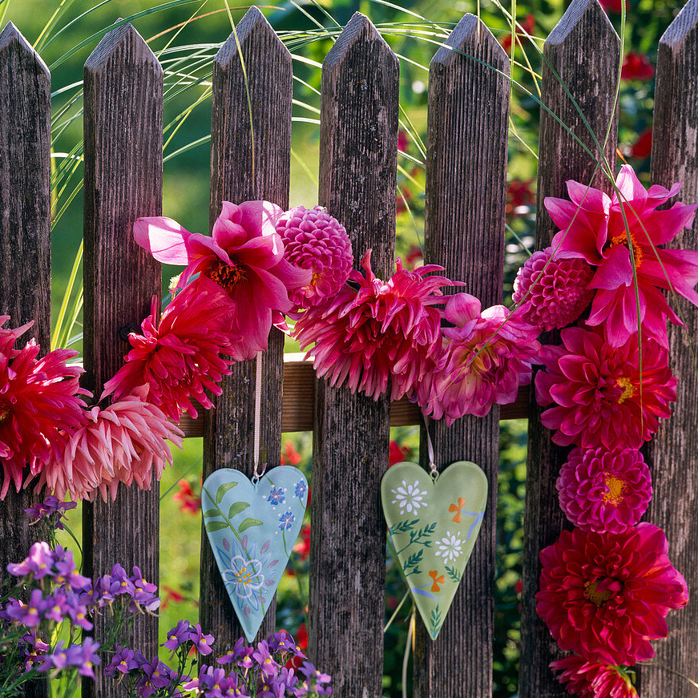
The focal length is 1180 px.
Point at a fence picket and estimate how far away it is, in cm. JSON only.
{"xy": [340, 409], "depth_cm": 88.3}
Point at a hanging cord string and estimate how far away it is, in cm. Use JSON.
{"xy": [257, 413], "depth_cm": 85.9}
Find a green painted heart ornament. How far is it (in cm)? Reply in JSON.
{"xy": [433, 530], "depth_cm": 89.5}
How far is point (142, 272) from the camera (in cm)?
83.4
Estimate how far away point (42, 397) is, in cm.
76.9
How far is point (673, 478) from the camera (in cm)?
97.0
